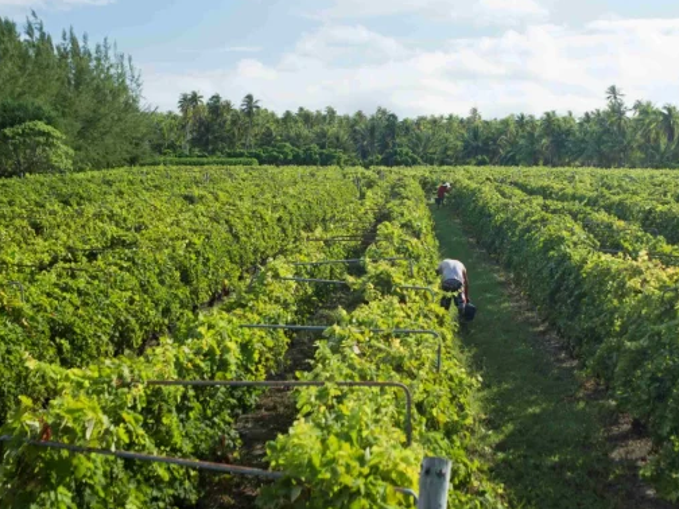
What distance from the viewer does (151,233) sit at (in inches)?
821

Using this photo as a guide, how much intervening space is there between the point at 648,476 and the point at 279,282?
823cm

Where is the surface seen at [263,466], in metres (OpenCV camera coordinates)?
(-0.90, 2.59, 10.16)

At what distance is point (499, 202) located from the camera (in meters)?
32.0

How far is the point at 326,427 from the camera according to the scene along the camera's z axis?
6509mm

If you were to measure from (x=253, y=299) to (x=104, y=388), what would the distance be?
6510mm

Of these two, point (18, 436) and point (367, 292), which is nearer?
point (18, 436)

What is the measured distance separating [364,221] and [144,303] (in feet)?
47.6

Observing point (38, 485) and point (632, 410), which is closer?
point (38, 485)

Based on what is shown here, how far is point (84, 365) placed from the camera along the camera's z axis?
13.3 meters

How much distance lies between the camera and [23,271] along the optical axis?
48.7 feet

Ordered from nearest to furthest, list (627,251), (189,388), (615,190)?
1. (189,388)
2. (627,251)
3. (615,190)

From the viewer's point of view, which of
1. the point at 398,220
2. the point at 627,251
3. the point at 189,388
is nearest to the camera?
the point at 189,388

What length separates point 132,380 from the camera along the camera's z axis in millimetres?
7508

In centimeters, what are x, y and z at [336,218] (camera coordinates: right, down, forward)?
(-5, -141, 3348)

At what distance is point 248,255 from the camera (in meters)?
24.8

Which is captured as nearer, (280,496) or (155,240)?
(280,496)

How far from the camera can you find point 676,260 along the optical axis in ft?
50.2

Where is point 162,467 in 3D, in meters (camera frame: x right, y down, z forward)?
(-1.47, 1.81, 7.15)

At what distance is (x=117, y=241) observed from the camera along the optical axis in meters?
21.0

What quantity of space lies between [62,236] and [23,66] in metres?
60.5

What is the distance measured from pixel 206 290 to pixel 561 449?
1135 centimetres

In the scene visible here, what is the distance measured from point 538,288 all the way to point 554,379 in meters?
4.73
